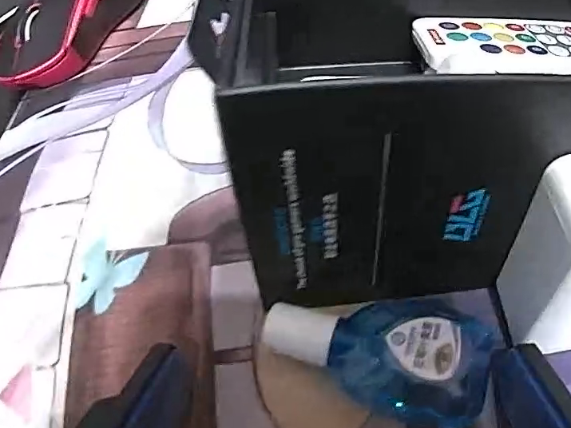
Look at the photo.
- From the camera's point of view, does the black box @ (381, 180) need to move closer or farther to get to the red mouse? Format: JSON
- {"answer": "farther"}
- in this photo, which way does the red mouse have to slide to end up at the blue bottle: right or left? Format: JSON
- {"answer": "right"}
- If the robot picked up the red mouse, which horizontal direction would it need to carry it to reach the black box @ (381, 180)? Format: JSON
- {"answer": "right"}
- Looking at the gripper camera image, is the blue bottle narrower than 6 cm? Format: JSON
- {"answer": true}
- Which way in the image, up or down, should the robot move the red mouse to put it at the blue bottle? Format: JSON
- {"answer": "down"}
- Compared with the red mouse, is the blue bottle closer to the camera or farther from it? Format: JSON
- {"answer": "closer"}
